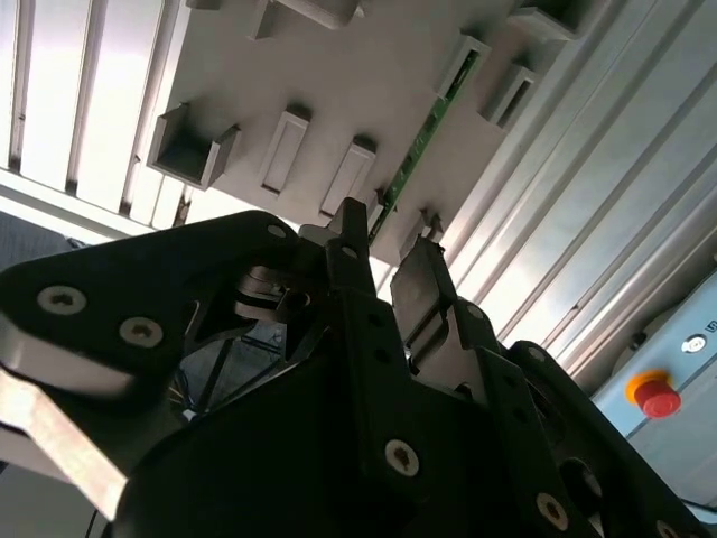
Q1. Tell me the distance from the viewpoint to the spot at pixel 52,133.
A1. That's 0.303 meters.

Q2. Check: the spot at pixel 443,148 nearer than 0.1 meters to camera? True or false?
A2. False.

Q3. Estimate the camera's range to the spot at pixel 188,114.
A3. Approximately 0.287 meters.

Q4. I want to know how far the spot at pixel 295,117 is from the camera.
A4. Around 0.275 meters.

Q5. Which lies at the greater depth: the spot at pixel 522,176 or the spot at pixel 524,518?
A5. Probably the spot at pixel 522,176.

Q6. From this vantage point, how far off is the spot at pixel 169,318?
A6. 0.075 meters.

Q7. Calculate the distance from the spot at pixel 443,148 to the spot at pixel 52,133.
A7. Best guess: 0.268 meters.

